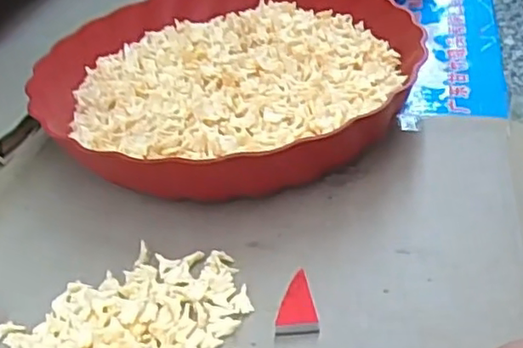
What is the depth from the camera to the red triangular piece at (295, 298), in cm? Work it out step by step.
Edge pixels: (299, 268), (299, 334)
Physical span across the line of sight ≈ 3.0 cm
Span in pixels = 334 − 268 = 66 px
Focal length ≈ 660 px
Distance = focal length × physical span ÷ span in pixels = 660 × 3.0 ÷ 66 = 30.0 cm
